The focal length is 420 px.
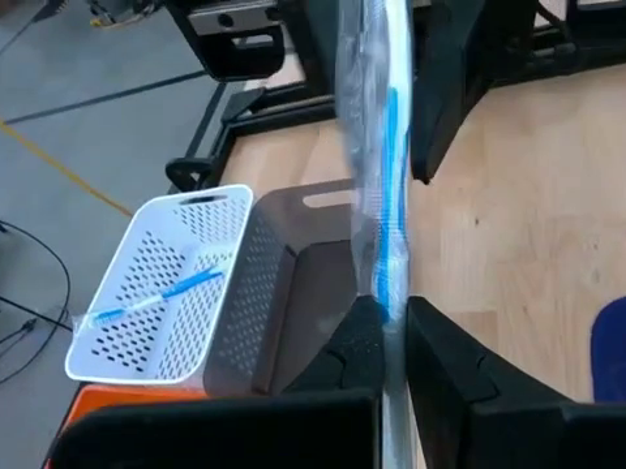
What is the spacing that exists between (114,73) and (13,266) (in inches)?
63.74

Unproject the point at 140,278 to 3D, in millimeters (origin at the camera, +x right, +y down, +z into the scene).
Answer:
(-176, 45, 451)

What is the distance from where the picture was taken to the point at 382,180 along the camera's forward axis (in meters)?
0.105

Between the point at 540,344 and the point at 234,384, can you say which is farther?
the point at 234,384

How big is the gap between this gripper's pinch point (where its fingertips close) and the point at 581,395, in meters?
0.252

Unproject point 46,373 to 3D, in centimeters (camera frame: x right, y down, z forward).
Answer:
(-104.4, 54.8, 175.4)

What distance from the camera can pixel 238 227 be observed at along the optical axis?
0.461m

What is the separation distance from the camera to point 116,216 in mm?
2146

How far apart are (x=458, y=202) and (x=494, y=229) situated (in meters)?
0.048

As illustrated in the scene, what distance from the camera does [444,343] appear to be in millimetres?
76

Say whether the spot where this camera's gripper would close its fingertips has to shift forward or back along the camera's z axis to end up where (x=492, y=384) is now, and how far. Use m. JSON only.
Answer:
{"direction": "back", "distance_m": 0.047}

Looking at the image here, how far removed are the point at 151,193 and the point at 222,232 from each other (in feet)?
5.945

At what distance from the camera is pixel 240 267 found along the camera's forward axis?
14.55 inches

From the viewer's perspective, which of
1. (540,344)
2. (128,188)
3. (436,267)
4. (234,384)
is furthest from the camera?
(128,188)

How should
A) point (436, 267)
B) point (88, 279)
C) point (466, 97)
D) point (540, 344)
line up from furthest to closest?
point (88, 279) > point (436, 267) > point (540, 344) > point (466, 97)

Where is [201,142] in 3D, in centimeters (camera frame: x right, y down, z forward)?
(-56.1, -46.8, 222.0)

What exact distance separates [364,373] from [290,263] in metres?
0.371

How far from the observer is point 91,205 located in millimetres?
2303

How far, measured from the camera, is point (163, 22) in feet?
11.159

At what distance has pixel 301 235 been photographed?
43.3 centimetres

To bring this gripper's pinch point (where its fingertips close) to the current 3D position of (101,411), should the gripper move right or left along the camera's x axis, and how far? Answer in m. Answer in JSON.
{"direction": "left", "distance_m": 0.039}

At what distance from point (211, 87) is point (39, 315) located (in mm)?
1464

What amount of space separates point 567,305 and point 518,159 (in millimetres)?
161

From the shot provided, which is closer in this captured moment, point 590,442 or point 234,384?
point 590,442

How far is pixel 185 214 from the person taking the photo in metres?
0.466

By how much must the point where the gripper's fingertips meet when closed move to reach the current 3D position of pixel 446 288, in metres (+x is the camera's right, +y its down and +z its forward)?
(0.097, 0.027, 0.253)

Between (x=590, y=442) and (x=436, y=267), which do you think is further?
(x=436, y=267)
